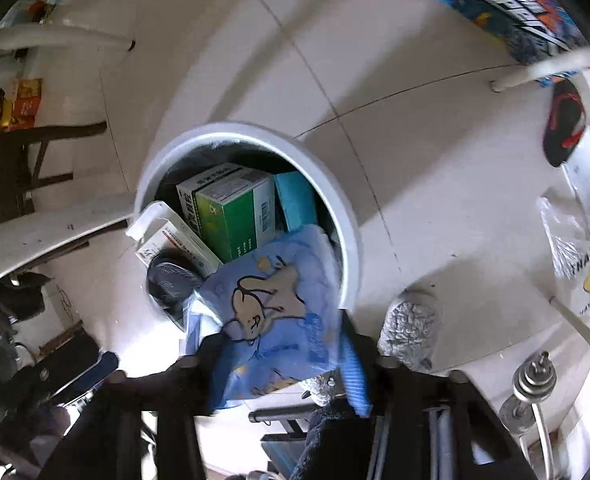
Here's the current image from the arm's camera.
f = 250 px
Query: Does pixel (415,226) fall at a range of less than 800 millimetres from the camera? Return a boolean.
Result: True
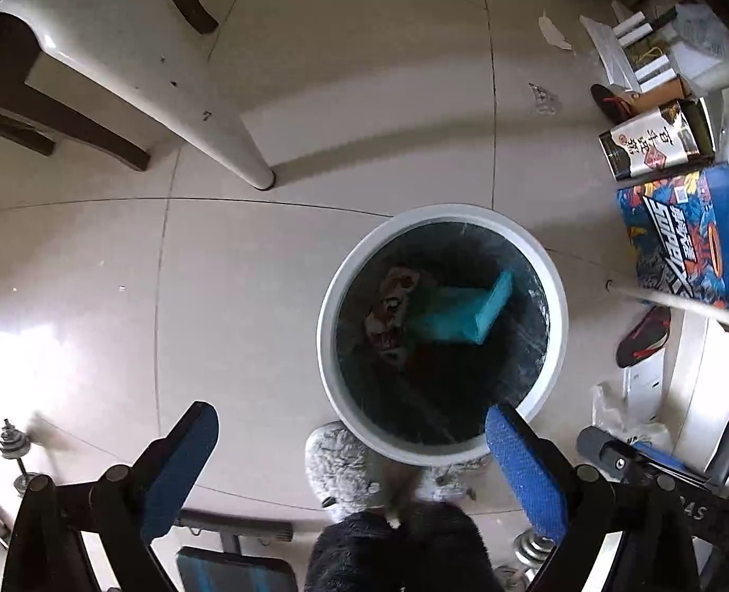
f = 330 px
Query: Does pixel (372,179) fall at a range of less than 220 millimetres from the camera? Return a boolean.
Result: False
